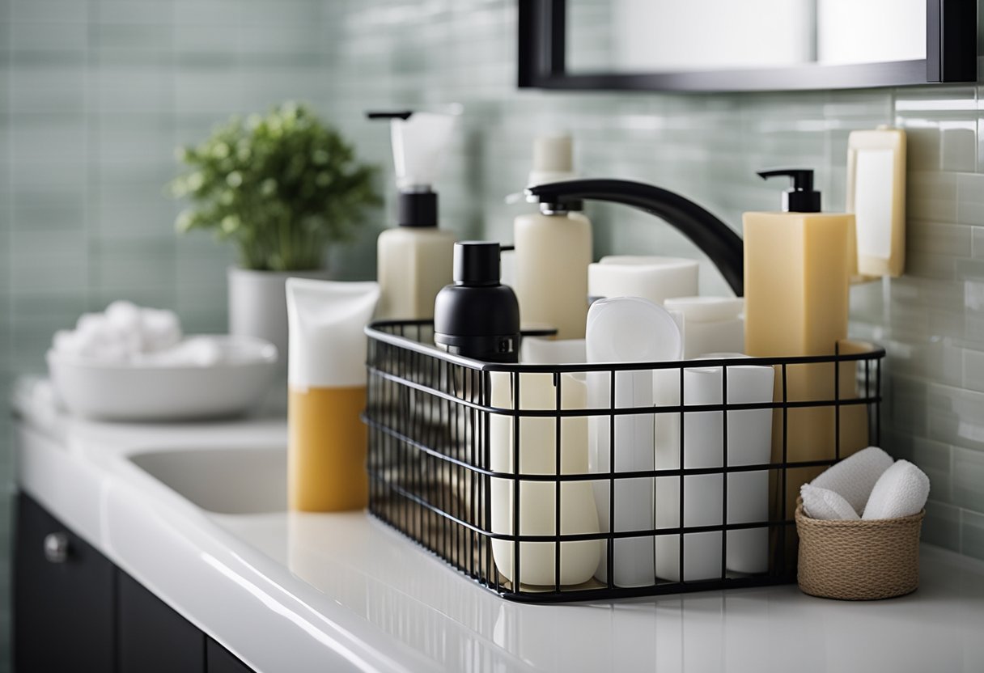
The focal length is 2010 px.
**Question:** How long is it, the white squeeze tube near (632, 431)? Report lengths in m. Just the number.
**Answer:** 0.16

**Question:** I'm wondering whether the cream colored bottle near (799, 323) is less wide than 0.1 meters.
**Answer:** Yes

**Question:** How about the cream tube near (328, 392), does it exceed 0.07 meters across?
**Answer:** No

**Question:** Determine the distance from the white ceramic bowl near (167, 383) to the cream tube near (328, 392). Report lengths in m. Just the number.
**Answer:** 0.34

**Question:** What length does the white ceramic bowl near (167, 383) have? Report lengths in m. Just the number.
**Answer:** 0.18

**Question:** How long does the cream colored bottle near (799, 323) measure from end to end? Report lengths in m. Just the number.
**Answer:** 0.22

**Question:** Could you tell me how far apart the white squeeze tube near (632, 431) and the cream colored bottle near (799, 323) really are? Report lengths in m. Just the number.
**Answer:** 0.12

